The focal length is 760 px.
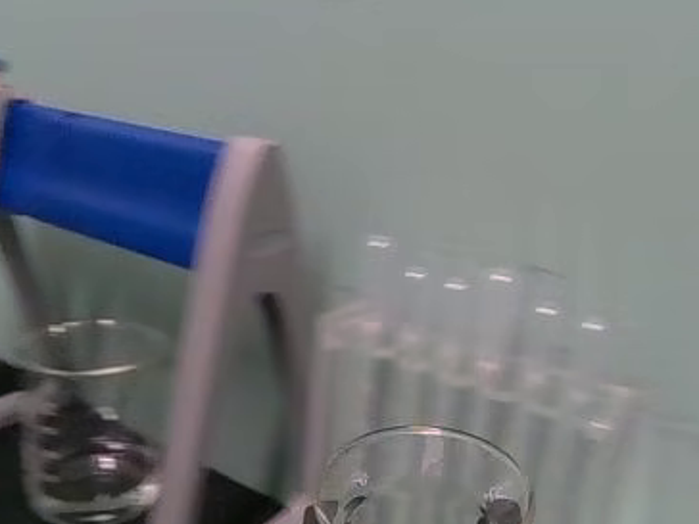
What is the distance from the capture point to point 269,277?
40.5 centimetres

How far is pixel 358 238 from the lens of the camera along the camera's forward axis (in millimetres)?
465

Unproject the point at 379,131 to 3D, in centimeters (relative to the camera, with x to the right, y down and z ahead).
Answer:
(1.8, -7.5, 44.0)

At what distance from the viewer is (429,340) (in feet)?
1.26

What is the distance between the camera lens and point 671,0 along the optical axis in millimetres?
334

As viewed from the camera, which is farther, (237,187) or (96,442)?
(96,442)

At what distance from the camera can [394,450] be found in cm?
16.5

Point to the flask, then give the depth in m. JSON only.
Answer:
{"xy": [421, 503], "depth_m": 0.164}

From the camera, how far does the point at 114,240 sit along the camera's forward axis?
431mm

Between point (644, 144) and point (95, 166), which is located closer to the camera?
point (644, 144)

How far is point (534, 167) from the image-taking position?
15.24 inches

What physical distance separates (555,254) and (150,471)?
1.064 feet

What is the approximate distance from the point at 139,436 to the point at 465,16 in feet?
1.13

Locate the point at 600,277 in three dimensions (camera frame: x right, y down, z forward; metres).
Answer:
(0.127, 0.008, 0.377)

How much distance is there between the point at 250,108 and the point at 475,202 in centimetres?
17.0

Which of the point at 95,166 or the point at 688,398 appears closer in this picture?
the point at 688,398

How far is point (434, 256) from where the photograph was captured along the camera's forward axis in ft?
1.43

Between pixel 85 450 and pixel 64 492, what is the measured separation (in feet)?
0.11
